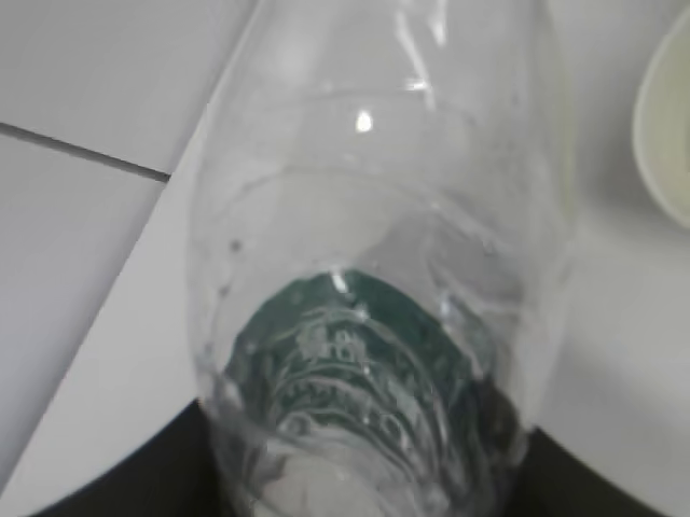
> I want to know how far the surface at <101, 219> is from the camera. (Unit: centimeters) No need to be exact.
Maybe 41 cm.
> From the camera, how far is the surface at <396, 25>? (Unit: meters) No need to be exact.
It's 0.34 m away.
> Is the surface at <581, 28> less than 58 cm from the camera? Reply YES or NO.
YES
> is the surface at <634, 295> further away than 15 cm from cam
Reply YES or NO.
YES
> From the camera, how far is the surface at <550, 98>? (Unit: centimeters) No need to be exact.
27 cm or so.
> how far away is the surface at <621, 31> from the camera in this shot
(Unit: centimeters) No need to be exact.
About 25 cm from the camera.
